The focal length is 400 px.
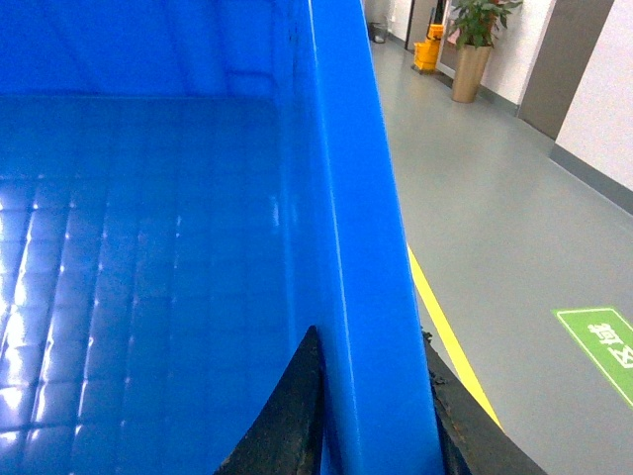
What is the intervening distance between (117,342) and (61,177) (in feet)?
0.37

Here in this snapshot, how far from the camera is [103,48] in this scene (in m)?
0.25

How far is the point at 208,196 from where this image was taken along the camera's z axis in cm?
24.9

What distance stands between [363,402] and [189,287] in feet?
0.60

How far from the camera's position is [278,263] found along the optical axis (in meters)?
0.24

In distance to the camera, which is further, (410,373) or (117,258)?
(117,258)

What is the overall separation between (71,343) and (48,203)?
0.292ft

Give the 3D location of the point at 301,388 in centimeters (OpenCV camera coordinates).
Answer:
(-0.4, 2.6, 7.2)

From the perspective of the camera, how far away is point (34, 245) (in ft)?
0.76

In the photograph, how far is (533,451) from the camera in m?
1.14

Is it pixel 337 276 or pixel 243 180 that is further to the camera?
pixel 243 180

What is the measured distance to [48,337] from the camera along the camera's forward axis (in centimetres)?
21.4

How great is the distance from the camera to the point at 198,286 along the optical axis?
0.747ft

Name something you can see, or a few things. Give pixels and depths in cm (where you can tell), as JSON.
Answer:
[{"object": "green marking", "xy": [603, 346], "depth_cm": 146.0}, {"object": "potted plant", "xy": [475, 50]}]

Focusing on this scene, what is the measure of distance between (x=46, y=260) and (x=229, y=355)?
121 mm

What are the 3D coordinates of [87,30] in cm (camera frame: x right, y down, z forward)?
(-14.6, -13.4, 24.5)

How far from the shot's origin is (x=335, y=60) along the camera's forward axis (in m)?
0.09

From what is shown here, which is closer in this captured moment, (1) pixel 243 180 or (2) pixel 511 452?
(2) pixel 511 452
